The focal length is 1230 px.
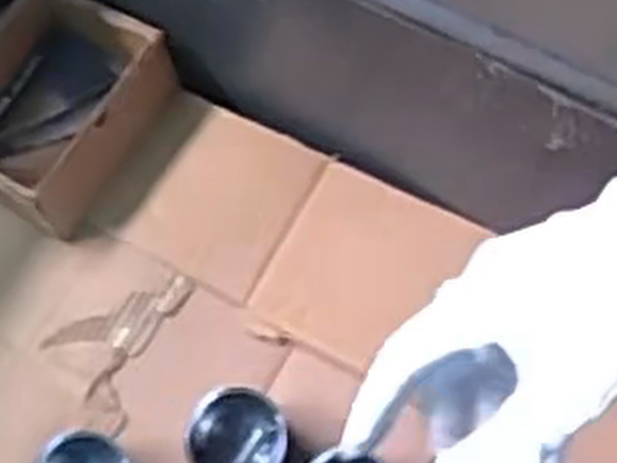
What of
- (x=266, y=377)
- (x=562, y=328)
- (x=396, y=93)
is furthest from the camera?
(x=266, y=377)

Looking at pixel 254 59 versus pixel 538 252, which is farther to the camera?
pixel 254 59

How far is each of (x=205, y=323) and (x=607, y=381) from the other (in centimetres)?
72.9

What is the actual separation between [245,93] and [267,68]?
8.0cm

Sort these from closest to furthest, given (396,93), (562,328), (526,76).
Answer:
(562,328) → (526,76) → (396,93)

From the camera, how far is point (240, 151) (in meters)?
1.15

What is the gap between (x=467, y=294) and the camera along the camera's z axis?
0.44m

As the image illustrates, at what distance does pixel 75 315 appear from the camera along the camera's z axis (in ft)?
3.65

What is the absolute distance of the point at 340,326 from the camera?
109.7 cm

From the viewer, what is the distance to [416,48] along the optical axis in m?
0.91

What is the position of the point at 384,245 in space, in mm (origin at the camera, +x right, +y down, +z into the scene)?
(70, 13, 1122)

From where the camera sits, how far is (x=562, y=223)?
0.44 m

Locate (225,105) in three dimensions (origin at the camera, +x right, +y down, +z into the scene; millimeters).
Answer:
(-80, -121, 1181)

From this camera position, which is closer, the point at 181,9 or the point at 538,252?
the point at 538,252

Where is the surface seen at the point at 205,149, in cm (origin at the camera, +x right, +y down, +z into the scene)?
(-9.6, -7.7, 115.1)

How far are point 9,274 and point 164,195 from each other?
164mm

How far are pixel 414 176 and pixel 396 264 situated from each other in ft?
0.27

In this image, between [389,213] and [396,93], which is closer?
[396,93]

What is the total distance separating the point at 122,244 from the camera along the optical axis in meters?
1.12

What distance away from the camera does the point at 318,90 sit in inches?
41.45

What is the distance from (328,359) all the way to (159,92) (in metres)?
0.29

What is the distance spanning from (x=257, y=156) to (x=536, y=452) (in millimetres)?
765

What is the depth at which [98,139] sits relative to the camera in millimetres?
1103
